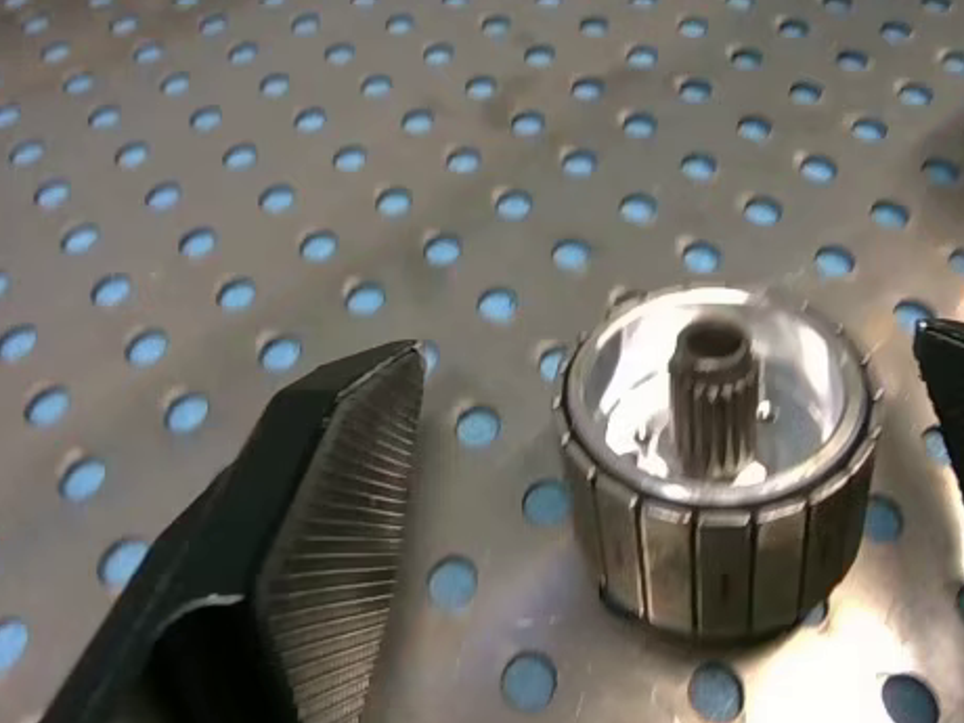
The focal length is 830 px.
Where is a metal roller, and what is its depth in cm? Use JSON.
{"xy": [717, 462], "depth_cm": 8.9}
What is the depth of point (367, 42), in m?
0.175
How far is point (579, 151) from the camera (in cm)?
15.3
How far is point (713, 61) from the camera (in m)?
0.168
